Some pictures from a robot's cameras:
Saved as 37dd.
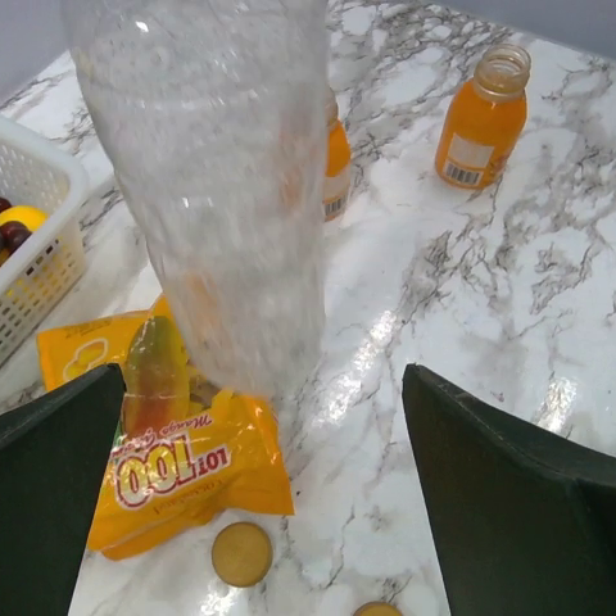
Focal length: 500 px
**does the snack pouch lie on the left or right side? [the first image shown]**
left

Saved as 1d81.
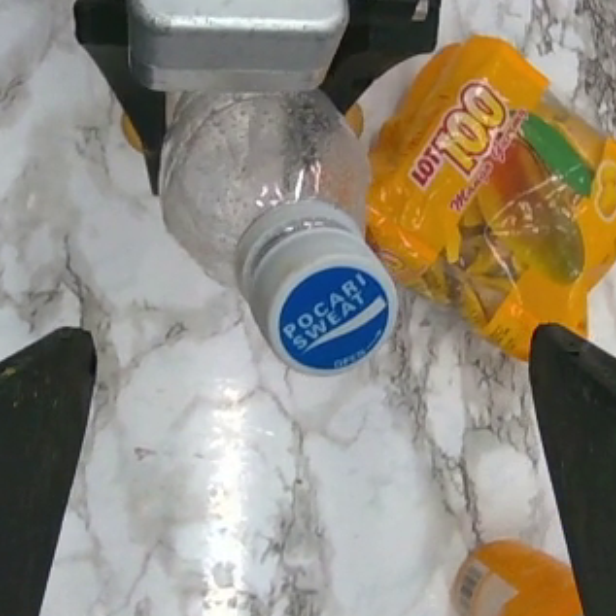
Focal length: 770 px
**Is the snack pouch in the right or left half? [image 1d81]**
right

